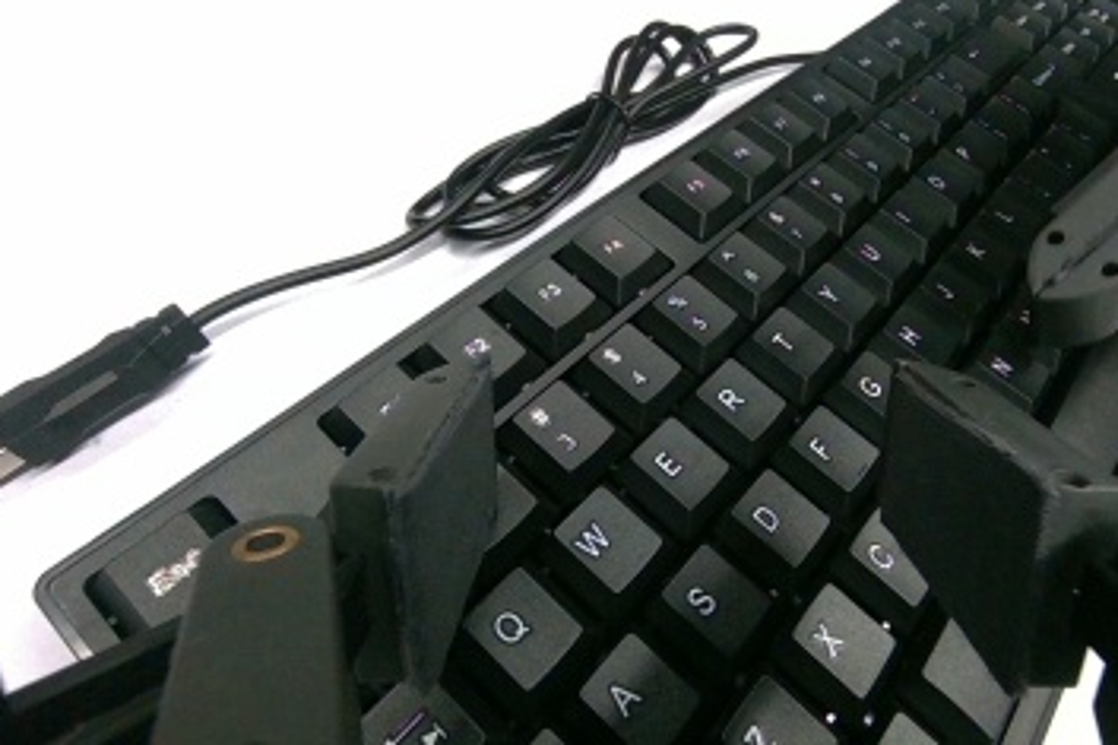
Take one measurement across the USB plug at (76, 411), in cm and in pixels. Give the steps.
Physical size ≈ 1.3 cm
Endpoints: (55, 372), (91, 436)
Size in pixels = √((91 - 55)² + (436 - 372)²) = 73 px
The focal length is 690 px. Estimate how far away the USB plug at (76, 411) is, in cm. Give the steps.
Depth = focal length · physical size / size in pixels = 690 · 1.3 / 73 = 12.3 cm
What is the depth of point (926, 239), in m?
0.166
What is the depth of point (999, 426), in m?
0.075
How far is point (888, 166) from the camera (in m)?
0.179
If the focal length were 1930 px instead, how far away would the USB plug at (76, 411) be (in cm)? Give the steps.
Depth = focal length · physical size / size in pixels = 1930 · 1.3 / 73 = 34.4 cm
